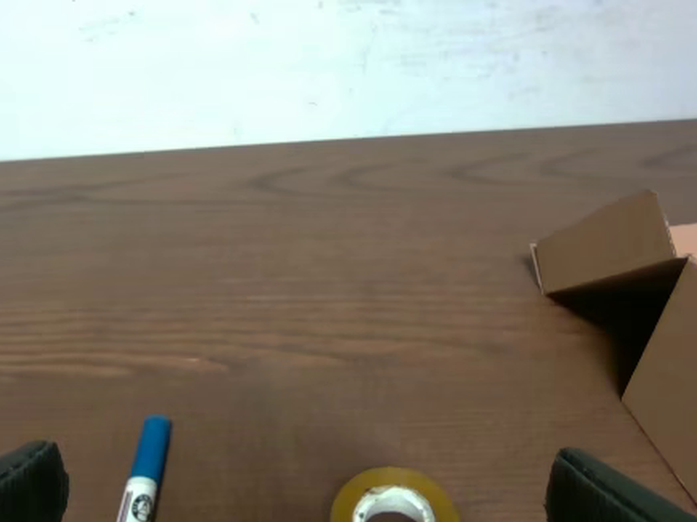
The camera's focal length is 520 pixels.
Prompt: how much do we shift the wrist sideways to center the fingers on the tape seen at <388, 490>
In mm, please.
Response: right: 40 millimetres

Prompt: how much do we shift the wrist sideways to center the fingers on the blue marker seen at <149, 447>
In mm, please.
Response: left: 79 millimetres

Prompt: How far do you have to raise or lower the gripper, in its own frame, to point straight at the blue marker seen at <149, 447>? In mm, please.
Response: down: 120 millimetres

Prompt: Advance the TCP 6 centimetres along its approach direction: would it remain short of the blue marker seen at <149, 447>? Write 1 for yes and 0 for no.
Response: 1

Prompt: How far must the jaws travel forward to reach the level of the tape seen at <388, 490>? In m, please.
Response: approximately 0.103 metres

